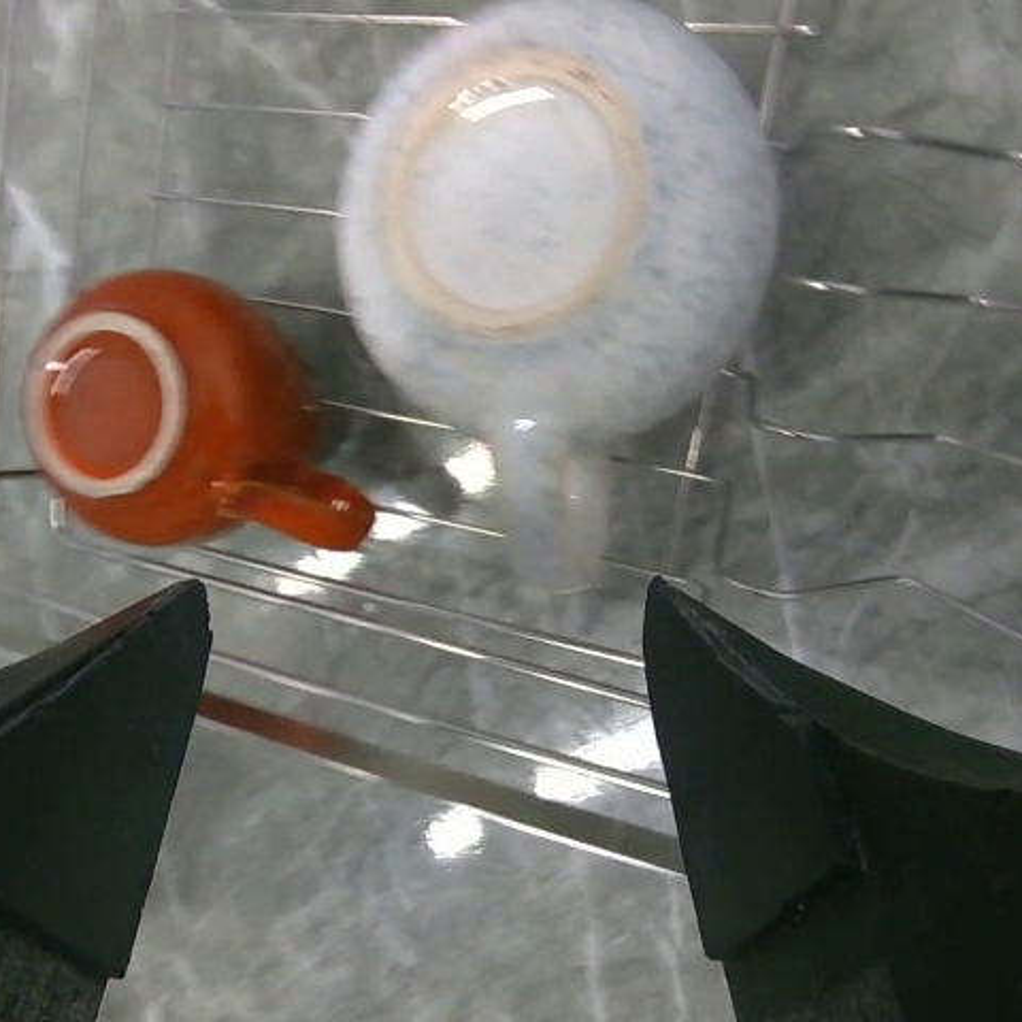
If I crop a thin strip at a time from the right side, which of the orange-red mug @ x=147, y=405 or the white mug @ x=556, y=213 stays in the picture longer?
[1] the orange-red mug
[2] the white mug
[1]
If the camera pans left, will the orange-red mug @ x=147, y=405 drift toward the middle of the frame?
[1] yes
[2] no
[1]
